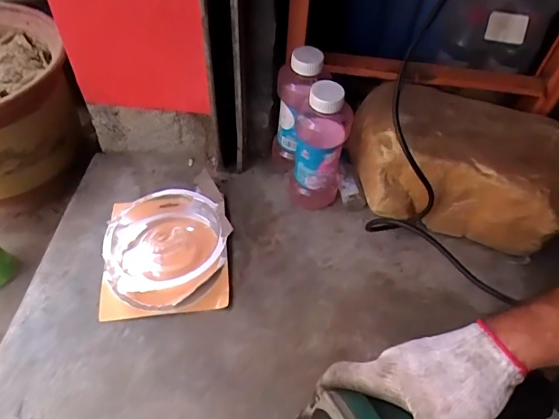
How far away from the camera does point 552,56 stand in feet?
2.173

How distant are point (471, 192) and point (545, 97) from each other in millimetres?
234

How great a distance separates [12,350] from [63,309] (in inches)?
2.57

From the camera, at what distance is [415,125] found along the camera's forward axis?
0.639 metres

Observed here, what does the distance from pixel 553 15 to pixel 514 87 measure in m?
0.142

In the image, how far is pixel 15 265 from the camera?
2.385 ft

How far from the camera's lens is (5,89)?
689mm

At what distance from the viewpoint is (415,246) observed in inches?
25.73

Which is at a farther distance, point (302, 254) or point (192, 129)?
point (192, 129)

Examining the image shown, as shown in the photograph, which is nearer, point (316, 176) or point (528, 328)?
point (528, 328)

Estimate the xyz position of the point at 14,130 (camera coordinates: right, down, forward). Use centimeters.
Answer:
(-36.0, -10.8, 66.2)

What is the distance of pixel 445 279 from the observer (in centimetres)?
62.1

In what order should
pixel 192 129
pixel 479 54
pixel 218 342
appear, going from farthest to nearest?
pixel 479 54 > pixel 192 129 > pixel 218 342

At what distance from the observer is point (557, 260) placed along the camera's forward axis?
0.650 metres

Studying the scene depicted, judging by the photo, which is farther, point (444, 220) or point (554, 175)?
point (444, 220)

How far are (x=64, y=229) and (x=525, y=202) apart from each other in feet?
1.996

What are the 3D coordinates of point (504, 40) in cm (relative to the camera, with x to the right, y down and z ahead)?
(36.6, -27.5, 73.8)

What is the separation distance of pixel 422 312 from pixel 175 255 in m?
0.326

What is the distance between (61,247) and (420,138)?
499 millimetres

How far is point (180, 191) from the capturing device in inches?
25.51

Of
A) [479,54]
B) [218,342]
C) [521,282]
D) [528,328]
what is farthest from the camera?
[479,54]

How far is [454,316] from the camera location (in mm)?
585

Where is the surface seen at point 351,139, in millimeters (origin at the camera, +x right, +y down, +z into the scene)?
(109, -106, 704)
